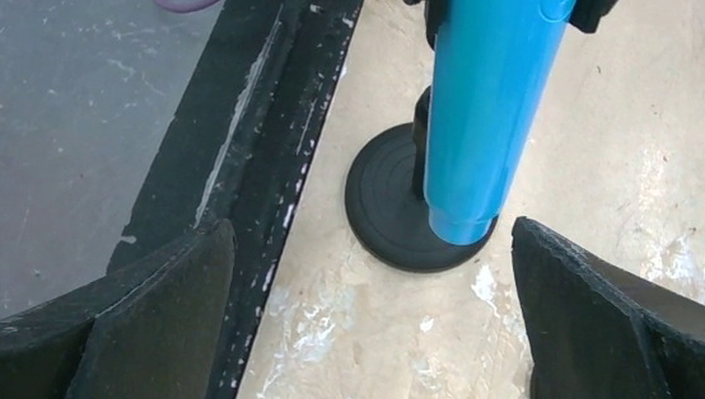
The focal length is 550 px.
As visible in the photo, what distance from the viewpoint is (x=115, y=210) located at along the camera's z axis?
403mm

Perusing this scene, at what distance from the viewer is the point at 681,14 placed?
1.416ft

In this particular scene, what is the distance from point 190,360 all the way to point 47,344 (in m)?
0.049

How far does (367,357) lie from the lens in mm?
367

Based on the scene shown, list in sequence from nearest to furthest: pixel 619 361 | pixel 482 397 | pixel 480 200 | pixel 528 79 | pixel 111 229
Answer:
pixel 619 361 < pixel 528 79 < pixel 480 200 < pixel 482 397 < pixel 111 229

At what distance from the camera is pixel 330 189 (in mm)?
405

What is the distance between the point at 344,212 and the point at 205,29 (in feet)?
0.632

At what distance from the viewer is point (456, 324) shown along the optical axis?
370 millimetres

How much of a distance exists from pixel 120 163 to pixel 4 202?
0.283 ft

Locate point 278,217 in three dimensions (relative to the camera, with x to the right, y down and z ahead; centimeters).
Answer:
(-5.3, 1.3, 39.8)

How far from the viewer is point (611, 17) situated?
43.5 cm

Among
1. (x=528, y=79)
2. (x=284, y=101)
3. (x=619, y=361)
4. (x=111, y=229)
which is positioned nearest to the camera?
(x=619, y=361)

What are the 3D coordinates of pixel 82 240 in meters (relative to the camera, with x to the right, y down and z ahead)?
(-0.190, 0.028, 0.397)

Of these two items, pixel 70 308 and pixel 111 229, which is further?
pixel 111 229

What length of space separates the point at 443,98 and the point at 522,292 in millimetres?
57

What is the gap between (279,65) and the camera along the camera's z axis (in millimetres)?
436

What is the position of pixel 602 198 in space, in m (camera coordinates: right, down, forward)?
(0.179, -0.001, 0.389)

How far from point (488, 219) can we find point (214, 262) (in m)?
0.107

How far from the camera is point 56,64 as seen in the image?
44.4 cm

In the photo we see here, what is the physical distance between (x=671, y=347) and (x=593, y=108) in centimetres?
38.4

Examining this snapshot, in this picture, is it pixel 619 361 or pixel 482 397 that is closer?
pixel 619 361

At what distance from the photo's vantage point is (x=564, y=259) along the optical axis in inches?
4.23

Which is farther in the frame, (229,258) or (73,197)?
(73,197)
